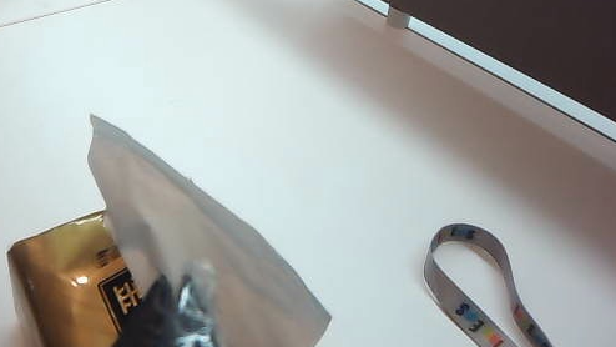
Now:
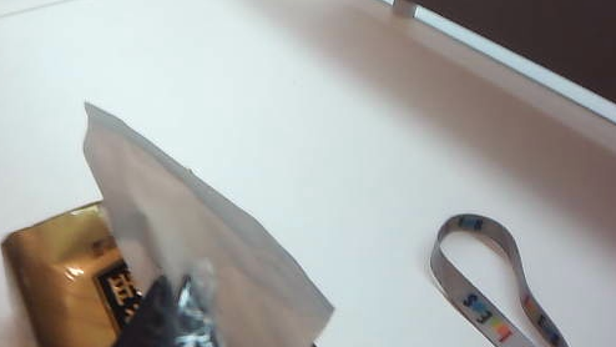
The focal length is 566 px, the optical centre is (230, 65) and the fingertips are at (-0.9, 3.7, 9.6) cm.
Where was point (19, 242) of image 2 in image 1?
[26, 251]
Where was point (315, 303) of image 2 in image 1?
[313, 313]
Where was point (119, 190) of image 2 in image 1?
[122, 200]
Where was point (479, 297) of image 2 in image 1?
[471, 306]
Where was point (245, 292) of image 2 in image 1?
[245, 300]
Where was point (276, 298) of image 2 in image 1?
[276, 308]
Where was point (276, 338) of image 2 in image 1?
out of view
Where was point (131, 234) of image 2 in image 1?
[135, 243]
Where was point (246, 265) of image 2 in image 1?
[246, 274]
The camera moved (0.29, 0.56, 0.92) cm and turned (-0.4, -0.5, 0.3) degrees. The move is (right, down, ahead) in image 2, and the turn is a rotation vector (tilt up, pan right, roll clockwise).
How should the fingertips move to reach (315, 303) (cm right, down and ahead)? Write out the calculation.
Match in image 1: (313, 313)
Lens distortion: small
With the camera's turn undone = (313, 313) rotated by (0.4, 0.5, -0.3) degrees = (319, 308)
Disparity in y = 308 - 303 = 5 px, too small to triangulate
Depth by eye ≈ 20.6 cm
Right of the camera = (x - centre x) × depth / focal length = (315 - 230) × 20.6 / 566 = 3.1 cm
Down from the camera = (y - centre y) × depth / focal length = (303 - 65) × 20.6 / 566 = 8.7 cm
Offset = (right, down, depth) - fingertips = (3.1, 8.7, 20.6) - (-0.9, 3.7, 9.6) = (4.0, 5.0, 11.0) cm
Between the fingers? no
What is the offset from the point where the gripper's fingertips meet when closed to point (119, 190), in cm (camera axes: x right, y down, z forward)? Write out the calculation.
Match in image 1: (122, 200)
Lens distortion: small
With the camera's turn undone = (122, 200) rotated by (0.4, 0.5, -0.3) degrees = (128, 196)
Disparity in x = 128 - 119 = 9 px, too small to triangulate
Depth by eye ≈ 24.0 cm
Right of the camera = (x - centre x) × depth / focal length = (119 - 230) × 24.0 / 566 = -4.7 cm
Down from the camera = (y - centre y) × depth / focal length = (190 - 65) × 24.0 / 566 = 5.3 cm
Offset = (right, down, depth) - fingertips = (-4.7, 5.3, 24.0) - (-0.9, 3.7, 9.6) = (-3.8, 1.6, 14.4) cm
Between the fingers? no
